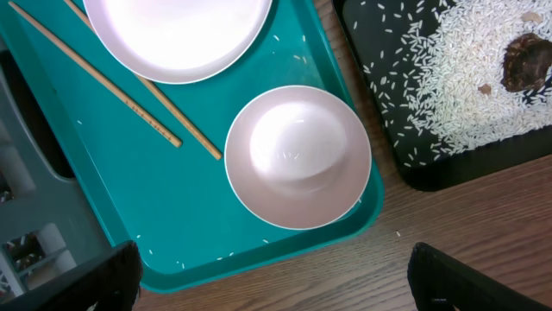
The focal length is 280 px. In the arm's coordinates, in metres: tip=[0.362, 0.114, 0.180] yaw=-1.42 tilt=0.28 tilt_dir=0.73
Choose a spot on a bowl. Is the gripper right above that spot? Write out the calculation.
Bowl: pixel (297, 155)
Going straight down, the gripper lands at: (304, 154)
Offset right in the picture: about -0.005 m
Offset up in the picture: about -0.001 m
Picture right, in the arm's axes = (cos(yaw), sin(yaw)) = (cos(-1.42), sin(-1.42)) = (0.150, -0.989)
Picture up, in the arm's axes = (-sin(yaw), cos(yaw)) = (0.989, 0.150)
Move = offset right * picture right + offset up * picture up = -0.005 * (0.150, -0.989) + (-0.001) * (0.989, 0.150) = (-0.002, 0.005) m
New position = tip + move = (0.362, 0.114) + (-0.002, 0.005) = (0.360, 0.119) m
Distance to move = sqrt((-0.002)^2 + 0.005^2) = 0.005 m
Lined up (within 0.02 m)? 0.005 < 0.02, so yes
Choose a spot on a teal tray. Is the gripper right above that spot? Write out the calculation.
Teal tray: pixel (156, 186)
Going straight down, the gripper lands at: (304, 154)
Offset right in the picture: about -0.163 m
Offset up in the picture: about -0.044 m
Picture right, in the arm's axes = (cos(yaw), sin(yaw)) = (cos(-1.42), sin(-1.42)) = (0.150, -0.989)
Picture up, in the arm's axes = (-sin(yaw), cos(yaw)) = (0.989, 0.150)
Move = offset right * picture right + offset up * picture up = -0.163 * (0.150, -0.989) + (-0.044) * (0.989, 0.150) = (-0.068, 0.155) m
New position = tip + move = (0.362, 0.114) + (-0.068, 0.155) = (0.294, 0.269) m
Distance to move = sqrt((-0.068)^2 + 0.155^2) = 0.169 m
Lined up (within 0.02 m)? 0.169 >= 0.02, so no
